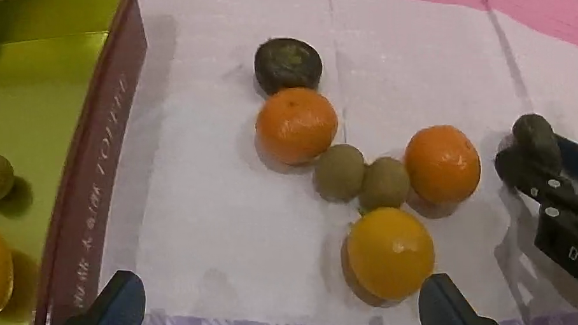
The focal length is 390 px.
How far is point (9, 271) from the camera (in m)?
0.143
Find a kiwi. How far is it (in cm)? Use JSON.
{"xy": [340, 167], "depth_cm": 17.9}
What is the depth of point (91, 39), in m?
0.233
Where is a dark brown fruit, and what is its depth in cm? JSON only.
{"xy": [284, 61], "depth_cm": 20.7}
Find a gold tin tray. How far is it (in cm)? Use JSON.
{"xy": [29, 76], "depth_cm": 21.6}
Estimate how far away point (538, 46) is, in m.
0.276
